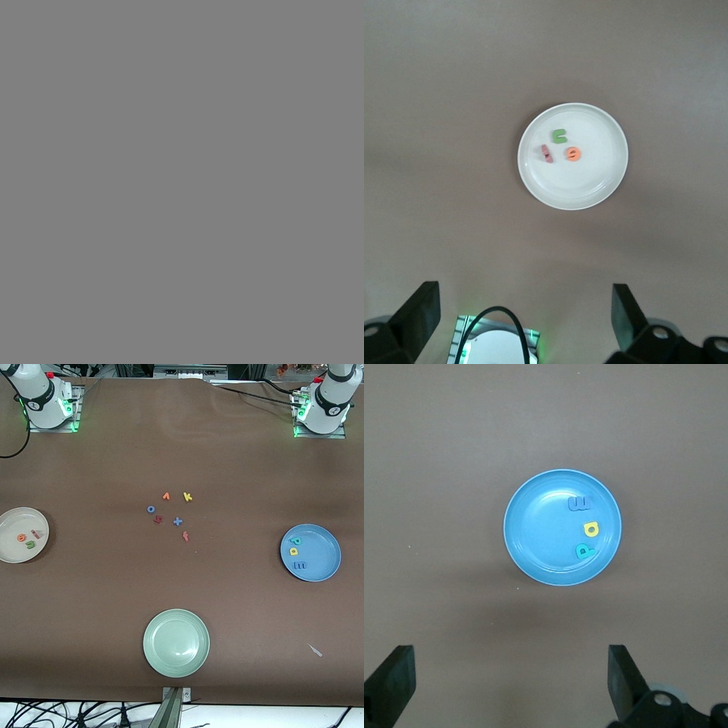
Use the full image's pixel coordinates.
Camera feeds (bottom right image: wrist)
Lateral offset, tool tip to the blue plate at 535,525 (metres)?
right: 0.013 m
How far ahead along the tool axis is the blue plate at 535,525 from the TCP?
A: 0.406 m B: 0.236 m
A
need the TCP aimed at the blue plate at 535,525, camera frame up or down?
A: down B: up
B
